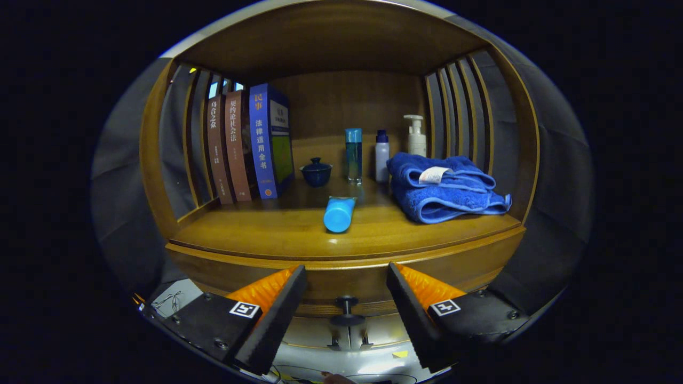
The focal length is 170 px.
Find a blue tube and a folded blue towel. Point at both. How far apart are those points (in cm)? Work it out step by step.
Blue tube: pixel (339, 213), depth ≈ 18.4 cm
Folded blue towel: pixel (445, 193), depth ≈ 18.6 cm
Gap in the image plane ≈ 12.9 cm
Depth gap = 18.6 - 18.4 = 0.2 cm
Straight-line distance = sqrt(gap in the image plane^2 + depth gap^2) = sqrt(12.9^2 + 0.2^2) = 12.9 cm
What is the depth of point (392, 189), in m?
0.292
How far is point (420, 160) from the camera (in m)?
0.256
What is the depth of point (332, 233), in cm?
19.7
